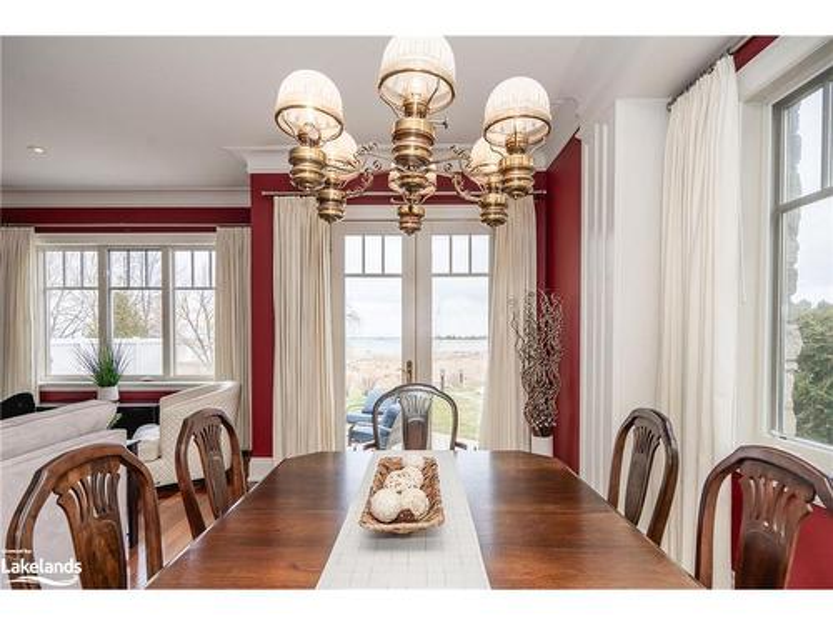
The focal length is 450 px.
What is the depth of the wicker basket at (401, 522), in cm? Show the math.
Opposite edges: (359, 517), (445, 517)
True size ~ 21.9 cm
Size in the image = 445 - 359 = 86 px
Depth = focal length * true size / size in the image = 450 * 21.9 / 86 = 114.6 cm
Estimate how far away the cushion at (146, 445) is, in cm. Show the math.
Opposite edges: (146, 424), (146, 462)
True size ~ 29.0 cm
Size in the image = 462 - 424 = 38 px
Depth = focal length * true size / size in the image = 450 * 29.0 / 38 = 343.4 cm
